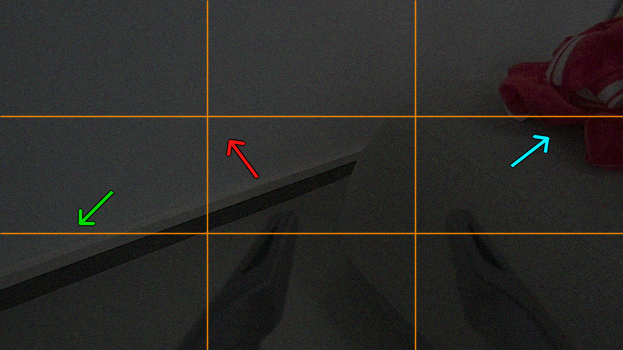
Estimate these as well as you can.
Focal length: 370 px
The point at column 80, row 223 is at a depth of fifty-three centimetres.
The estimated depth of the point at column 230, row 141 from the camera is fifty-nine centimetres.
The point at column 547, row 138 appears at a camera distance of thirty-six centimetres.
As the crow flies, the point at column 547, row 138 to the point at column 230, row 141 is forty-four centimetres.
